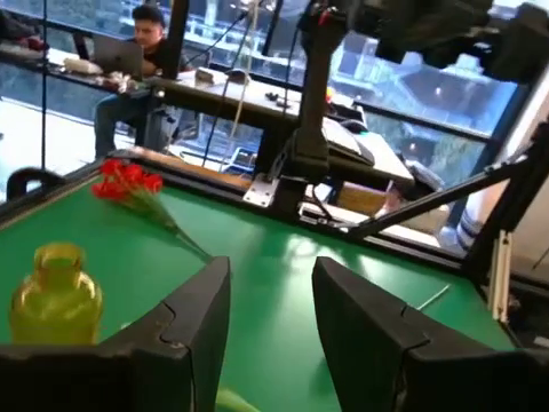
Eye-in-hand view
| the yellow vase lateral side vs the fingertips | Left. |
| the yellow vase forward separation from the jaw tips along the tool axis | 4.9 inches. |
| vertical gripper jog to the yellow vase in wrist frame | 4.0 inches down. |
